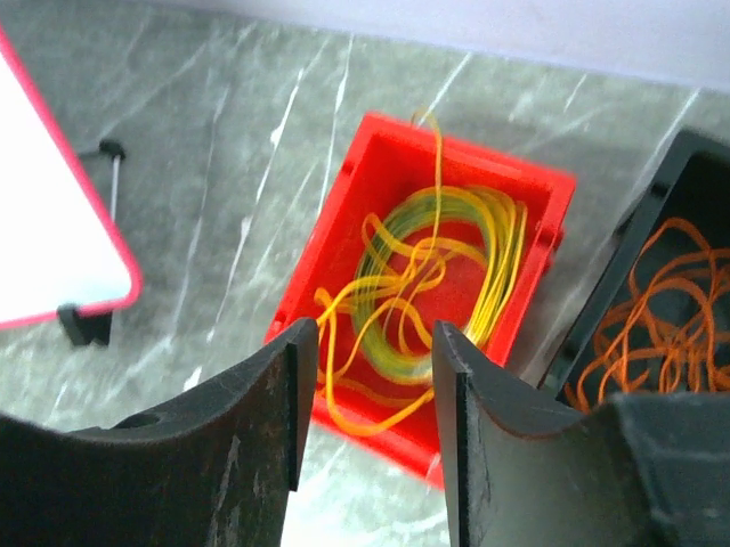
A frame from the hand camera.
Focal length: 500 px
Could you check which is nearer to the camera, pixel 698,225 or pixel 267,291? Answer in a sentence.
Between pixel 698,225 and pixel 267,291, the lens is nearest to pixel 698,225.
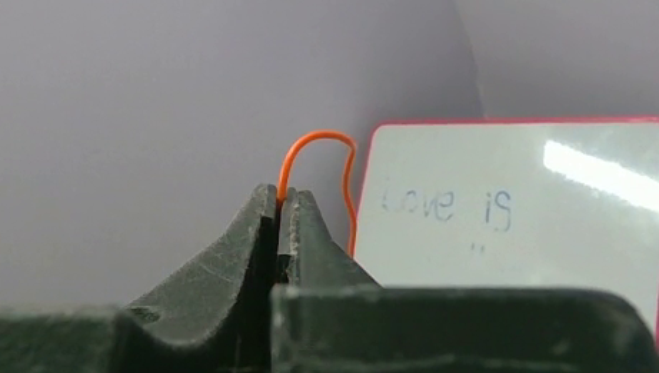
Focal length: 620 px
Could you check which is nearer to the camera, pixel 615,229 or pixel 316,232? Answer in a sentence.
Between pixel 615,229 and pixel 316,232, the lens is nearest to pixel 316,232.
